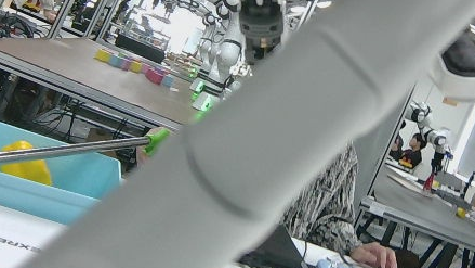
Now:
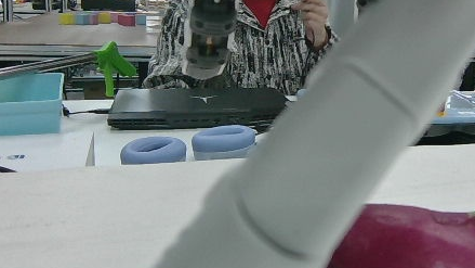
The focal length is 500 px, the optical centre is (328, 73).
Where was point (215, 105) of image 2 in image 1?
hidden
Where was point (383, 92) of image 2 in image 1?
moved
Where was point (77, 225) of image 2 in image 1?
out of view
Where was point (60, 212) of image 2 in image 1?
out of view
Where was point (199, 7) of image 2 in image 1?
moved
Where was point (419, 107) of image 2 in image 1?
moved
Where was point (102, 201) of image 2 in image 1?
out of view
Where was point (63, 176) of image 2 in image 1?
out of view
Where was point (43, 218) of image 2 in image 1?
out of view
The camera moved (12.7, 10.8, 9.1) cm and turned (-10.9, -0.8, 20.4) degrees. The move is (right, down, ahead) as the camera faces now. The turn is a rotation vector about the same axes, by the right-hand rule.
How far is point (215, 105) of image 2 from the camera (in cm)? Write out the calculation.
Same point in image 1: hidden, so can't triangulate
Estimated depth ≈ 93.5 cm
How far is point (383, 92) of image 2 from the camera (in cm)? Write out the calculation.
Same point in image 1: it moved, so can't triangulate
Estimated depth ≈ 6.5 cm
